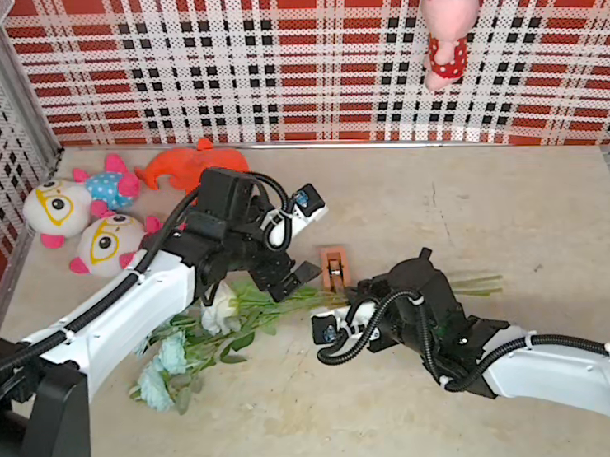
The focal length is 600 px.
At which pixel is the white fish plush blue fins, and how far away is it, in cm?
(55, 209), 104.6 cm
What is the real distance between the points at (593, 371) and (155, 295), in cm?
40.3
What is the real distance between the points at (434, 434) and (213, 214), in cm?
47.0
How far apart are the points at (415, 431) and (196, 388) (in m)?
0.33
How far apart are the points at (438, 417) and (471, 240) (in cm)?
33.8
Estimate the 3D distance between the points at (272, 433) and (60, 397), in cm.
48.6
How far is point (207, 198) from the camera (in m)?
0.69
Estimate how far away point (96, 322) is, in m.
0.52
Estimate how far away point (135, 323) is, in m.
0.54
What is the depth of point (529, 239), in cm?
109.4
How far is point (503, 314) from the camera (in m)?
0.72
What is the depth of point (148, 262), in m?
0.59
